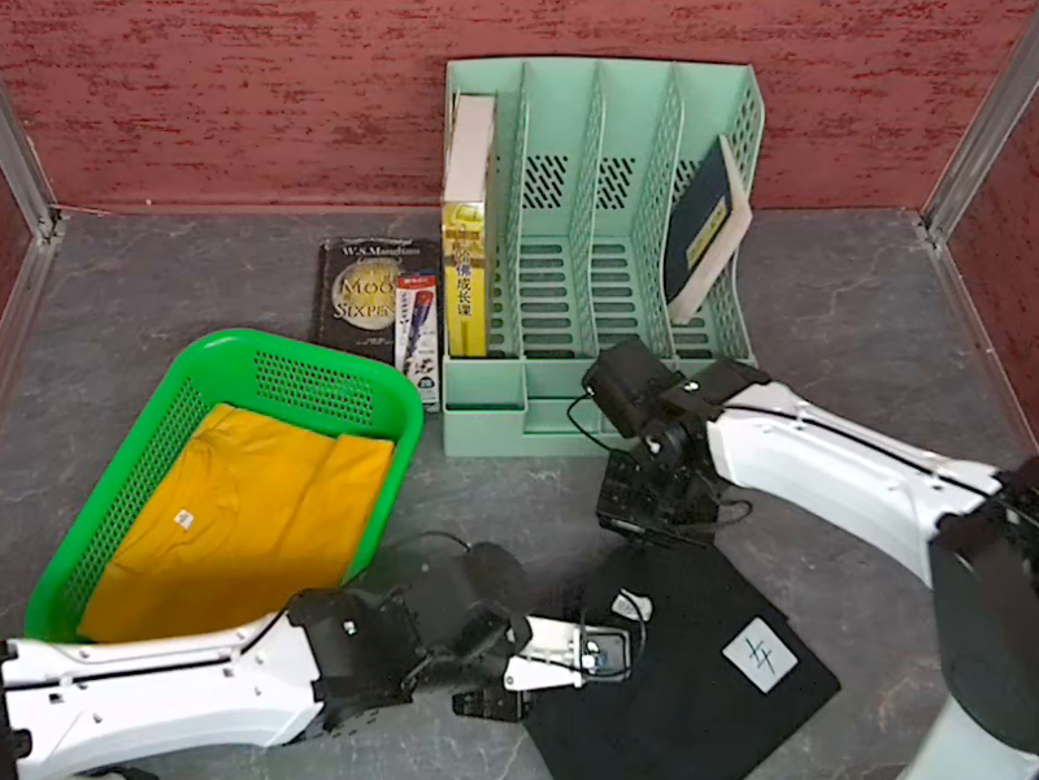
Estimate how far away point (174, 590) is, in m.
0.876
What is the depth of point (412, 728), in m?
0.837
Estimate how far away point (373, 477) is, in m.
0.904
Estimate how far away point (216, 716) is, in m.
0.515
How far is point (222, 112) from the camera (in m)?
1.151
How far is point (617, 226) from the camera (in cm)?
118.9
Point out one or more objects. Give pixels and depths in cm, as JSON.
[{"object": "dark green notebook", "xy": [704, 225], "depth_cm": 104.2}, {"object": "black moon book", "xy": [357, 274], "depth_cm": 114.0}, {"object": "pencil box", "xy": [417, 299], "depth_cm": 109.3}, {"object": "yellow book", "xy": [465, 196], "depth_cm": 87.1}]
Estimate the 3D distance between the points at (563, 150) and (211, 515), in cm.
55.9
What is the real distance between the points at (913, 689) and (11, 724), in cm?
77.4
